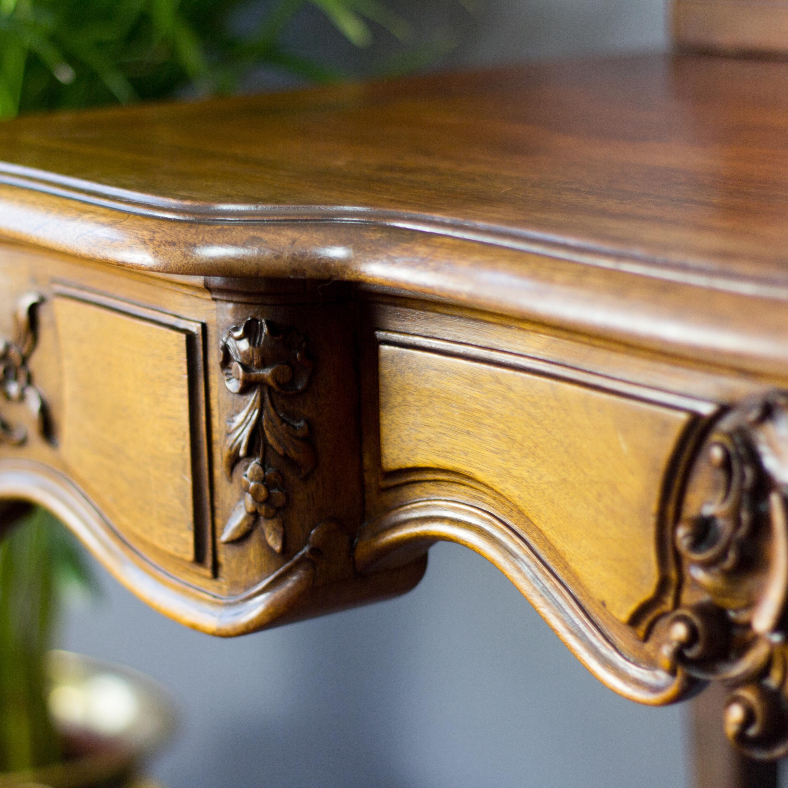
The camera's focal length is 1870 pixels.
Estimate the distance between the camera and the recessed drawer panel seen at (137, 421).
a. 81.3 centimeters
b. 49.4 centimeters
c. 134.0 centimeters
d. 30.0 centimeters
a. 81.3 centimeters
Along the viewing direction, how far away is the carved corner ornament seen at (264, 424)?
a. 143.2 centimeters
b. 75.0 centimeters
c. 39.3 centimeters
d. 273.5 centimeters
b. 75.0 centimeters
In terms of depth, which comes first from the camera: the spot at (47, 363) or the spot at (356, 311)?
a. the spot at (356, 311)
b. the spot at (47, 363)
a. the spot at (356, 311)
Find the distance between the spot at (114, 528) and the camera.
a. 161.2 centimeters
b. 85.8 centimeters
b. 85.8 centimeters
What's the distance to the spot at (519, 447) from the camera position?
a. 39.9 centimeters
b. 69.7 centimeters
b. 69.7 centimeters
